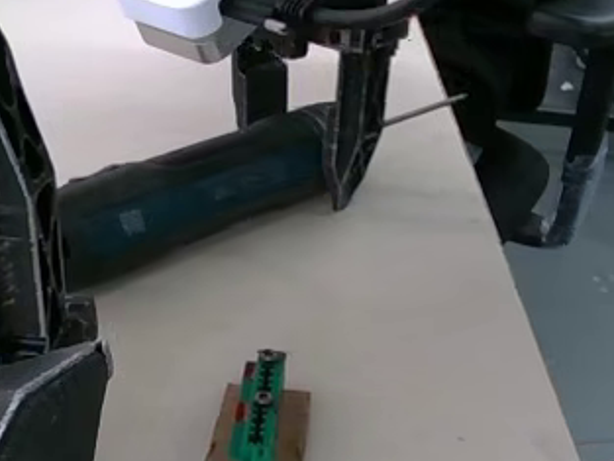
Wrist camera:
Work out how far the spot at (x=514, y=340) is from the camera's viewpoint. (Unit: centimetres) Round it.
28
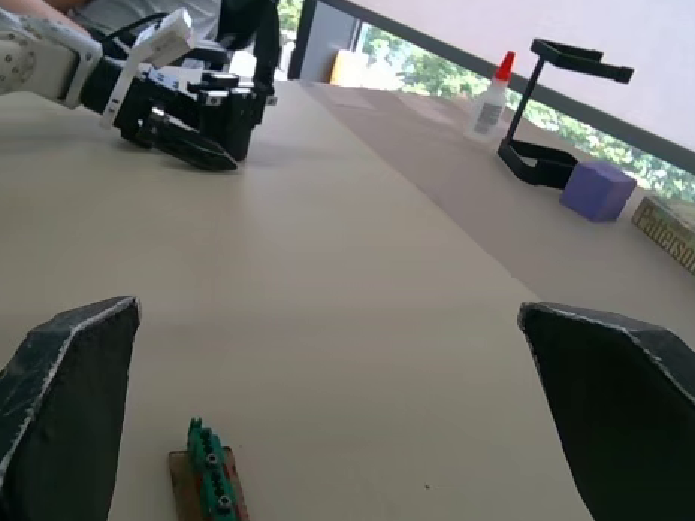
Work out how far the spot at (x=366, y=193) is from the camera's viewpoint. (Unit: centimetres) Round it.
55
